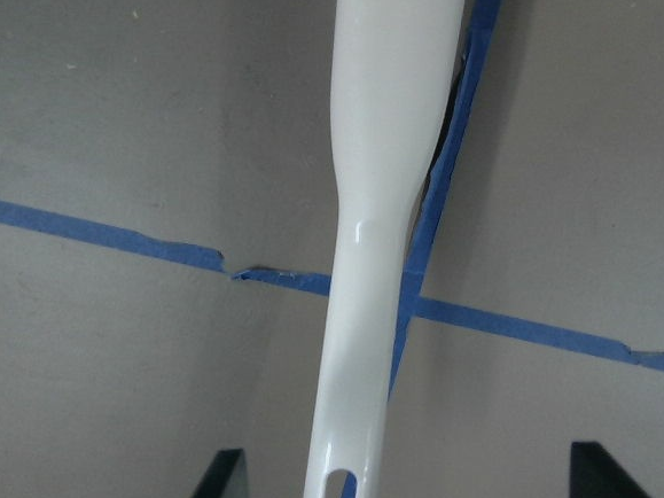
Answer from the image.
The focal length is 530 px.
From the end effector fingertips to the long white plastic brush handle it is 13 cm.
